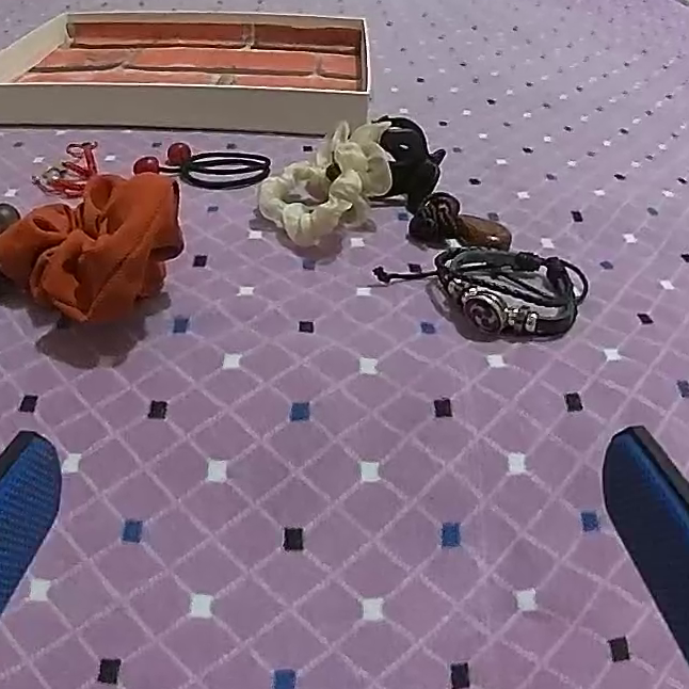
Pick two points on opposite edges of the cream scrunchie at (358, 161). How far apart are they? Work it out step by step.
True span: about 7.0 cm
Edge pixels: (279, 227), (383, 148)
Apparent span = sqrt((383 - 279)^2 + (227 - 148)^2) = 131 px
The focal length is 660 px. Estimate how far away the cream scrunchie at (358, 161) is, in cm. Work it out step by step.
Depth = focal length * true span / apparent span = 660 * 7.0 / 131 = 35.3 cm
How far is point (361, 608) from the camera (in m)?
0.19
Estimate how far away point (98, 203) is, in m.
0.28
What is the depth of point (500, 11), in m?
0.88
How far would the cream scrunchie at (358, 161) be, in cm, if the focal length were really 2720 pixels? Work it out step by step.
Depth = focal length * true span / apparent span = 2720 * 7.0 / 131 = 145.3 cm
